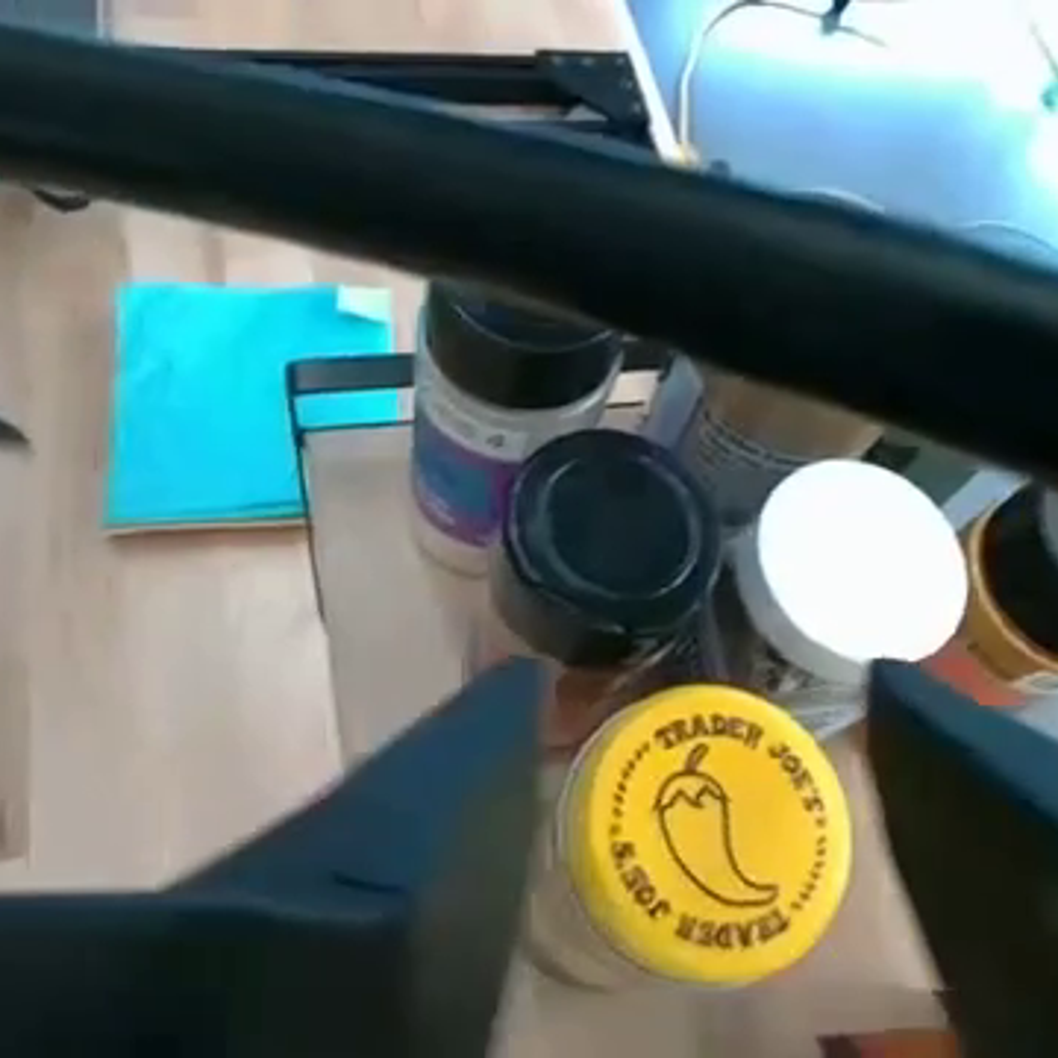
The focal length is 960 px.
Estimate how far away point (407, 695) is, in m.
0.264
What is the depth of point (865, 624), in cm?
18.2
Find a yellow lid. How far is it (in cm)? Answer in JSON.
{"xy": [633, 886], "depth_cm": 14.7}
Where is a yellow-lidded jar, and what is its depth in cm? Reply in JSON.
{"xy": [718, 824], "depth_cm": 15.3}
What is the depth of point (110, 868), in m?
0.358
